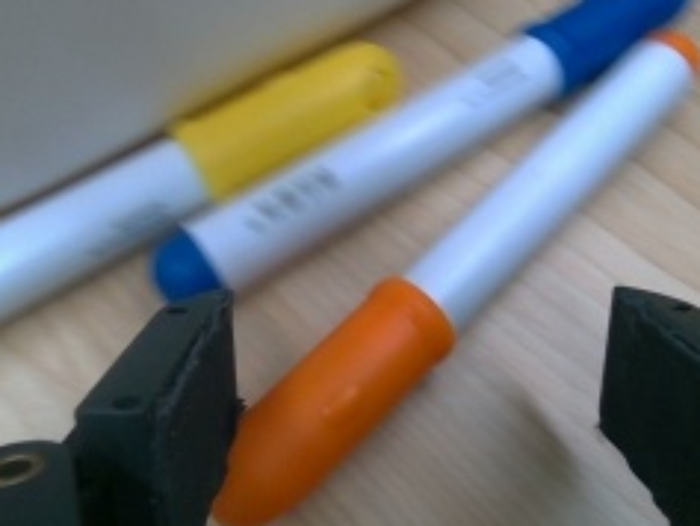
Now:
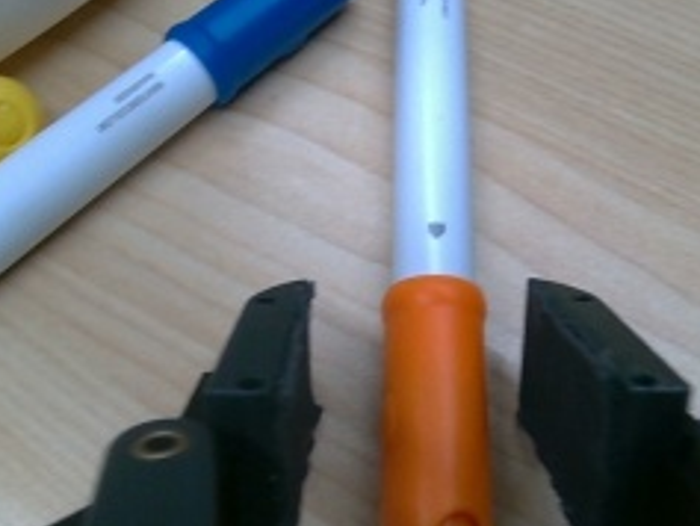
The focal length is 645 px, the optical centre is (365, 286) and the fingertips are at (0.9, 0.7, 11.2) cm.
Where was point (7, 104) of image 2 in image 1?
[380, 72]
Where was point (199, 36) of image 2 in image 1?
[559, 39]
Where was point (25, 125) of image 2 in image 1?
[392, 94]
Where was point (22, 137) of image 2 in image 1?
[387, 105]
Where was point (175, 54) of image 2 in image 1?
[536, 53]
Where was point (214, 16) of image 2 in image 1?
[572, 22]
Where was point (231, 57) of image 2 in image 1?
[583, 66]
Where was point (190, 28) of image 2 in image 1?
[550, 30]
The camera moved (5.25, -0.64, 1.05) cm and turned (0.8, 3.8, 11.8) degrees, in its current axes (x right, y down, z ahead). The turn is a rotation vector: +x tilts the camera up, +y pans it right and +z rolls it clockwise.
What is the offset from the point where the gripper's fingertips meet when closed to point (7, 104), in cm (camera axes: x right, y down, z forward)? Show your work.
Match in image 1: (380, 72)
Lens distortion: small
Corrected for the turn = (380, 72) rotated by (-0.8, -3.8, -11.8) degrees = (294, 87)
Parallax in x = 294 - 7 = 287 px
Pixels from centre = 294 - 365 = -71 px
Depth = (focal length * move right - pixels from centre * move ahead) / parallax = (645 * 5.25 - (-71) * 1.05) / 287 = (3386.25 - (-74.55)) / 287 = 3460.8 / 287 = 12.1 cm
Right of the camera = (x - centre x) * depth / focal length = (7 - 365) * 12.1 / 645 = -6.7 cm
Down from the camera = (y - centre y) * depth / focal length = (104 - 286) * 12.1 / 645 = -3.4 cm
Offset = (right, down, depth) - fingertips = (-6.7, -3.4, 12.1) - (0.9, 0.7, 11.2) = (-7.6, -4.1, 0.9) cm
Would the fingertips close on that exact spot? no
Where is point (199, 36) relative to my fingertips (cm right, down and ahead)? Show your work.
Match in image 1: (559, 39)
Lens distortion: small
Corrected for the turn = (559, 39) rotated by (-0.8, -3.8, -11.8) degrees = (460, 23)
Parallax in x = 460 - 199 = 261 px
Pixels from centre = 460 - 365 = 95 px
Depth = (focal length * move right - pixels from centre * move ahead) / parallax = (645 * 5.25 - 95 * 1.05) / 261 = (3386.25 - 99.75) / 261 = 3286.5 / 261 = 12.6 cm
Right of the camera = (x - centre x) * depth / focal length = (199 - 365) * 12.6 / 645 = -3.2 cm
Down from the camera = (y - centre y) * depth / focal length = (36 - 286) * 12.6 / 645 = -4.9 cm
Offset = (right, down, depth) - fingertips = (-3.2, -4.9, 12.6) - (0.9, 0.7, 11.2) = (-4.1, -5.6, 1.4) cm
Would the fingertips close on that exact spot? no
